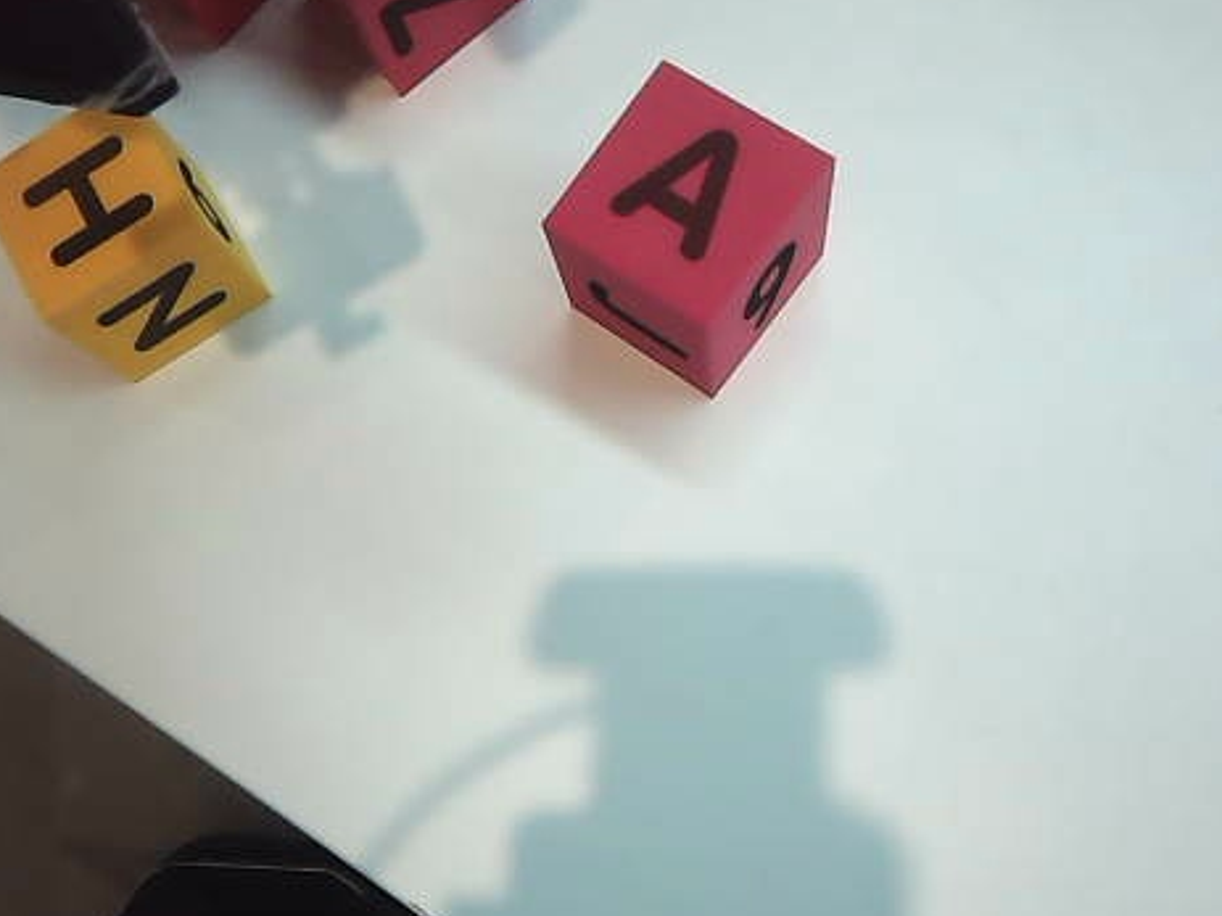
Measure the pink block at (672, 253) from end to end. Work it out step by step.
Real size ≈ 6.4 cm
Edges: (617, 333), (764, 120)
Apparent size = sqrt((764 - 617)^2 + (333 - 120)^2) = 259 px
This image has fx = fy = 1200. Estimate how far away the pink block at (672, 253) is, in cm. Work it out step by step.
Depth = focal length * real size / apparent size = 1200 * 6.4 / 259 = 29.7 cm
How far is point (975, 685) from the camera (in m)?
0.302
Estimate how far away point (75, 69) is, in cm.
20.7
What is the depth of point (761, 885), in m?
0.303
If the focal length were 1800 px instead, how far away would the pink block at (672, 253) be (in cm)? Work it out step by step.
Depth = focal length * real size / apparent size = 1800 * 6.4 / 259 = 44.5 cm
